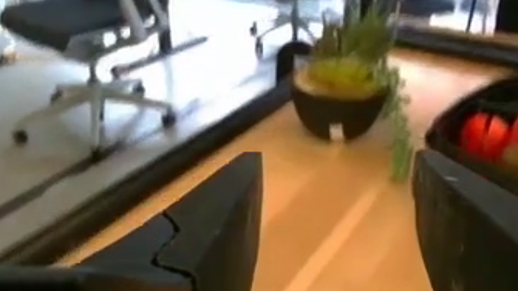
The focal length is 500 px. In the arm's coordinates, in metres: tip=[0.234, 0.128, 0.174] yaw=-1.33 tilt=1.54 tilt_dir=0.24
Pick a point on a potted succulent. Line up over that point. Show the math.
Potted succulent: pixel (347, 93)
Going straight down, the gripper lands: below the image
Error right in the image ≈ 0.043 m
Error up in the image ≈ 0.345 m
Image right, in the arm's axes = (cos(yaw), sin(yaw)) = (cos(-1.33), sin(-1.33)) = (0.238, -0.971)
Image up, in the arm's axes = (-sin(yaw), cos(yaw)) = (0.971, 0.238)
Move = error right × image right + error up × image up = 0.043 × (0.238, -0.971) + 0.345 × (0.971, 0.238) = (0.345, 0.040) m
Goal = tip + move = (0.234, 0.128) + (0.345, 0.040) = (0.579, 0.168) m
Length of the move = √(0.345² + 0.040²) = 0.347 m
Lined up already (within 0.02 m)? 0.347 ≥ 0.02, so no
